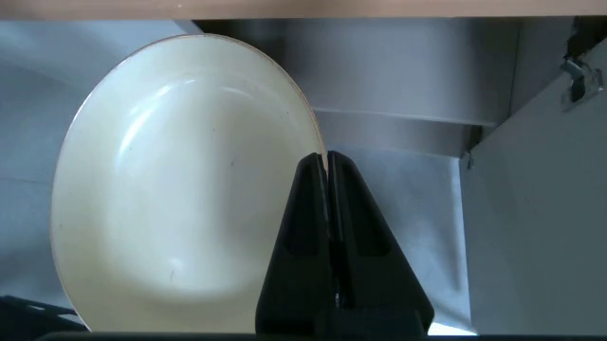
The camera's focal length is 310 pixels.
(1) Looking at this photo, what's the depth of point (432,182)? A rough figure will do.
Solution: 89 centimeters.
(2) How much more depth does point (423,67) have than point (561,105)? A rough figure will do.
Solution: 17 centimeters.
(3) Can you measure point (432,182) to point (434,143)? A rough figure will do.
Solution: 14 centimeters.
